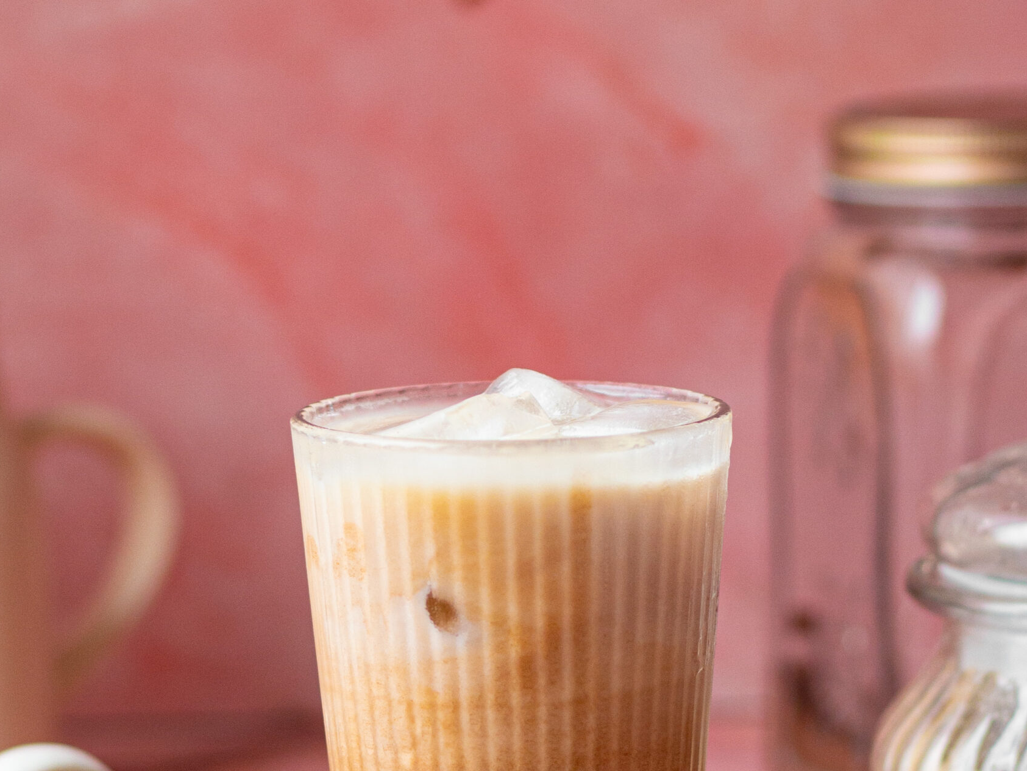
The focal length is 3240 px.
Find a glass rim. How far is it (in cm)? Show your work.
Pixel: (503, 445)
Edges: (291, 424), (731, 414)
Size in the image = sqrt((731 - 291)^2 + (424 - 414)^2) = 440 px
Actual size: about 7.4 cm
Distance = focal length * actual size / size in the image = 3240 * 7.4 / 440 = 54.5 cm
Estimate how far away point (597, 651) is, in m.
0.54
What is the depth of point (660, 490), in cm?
53.7
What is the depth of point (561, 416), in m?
0.55
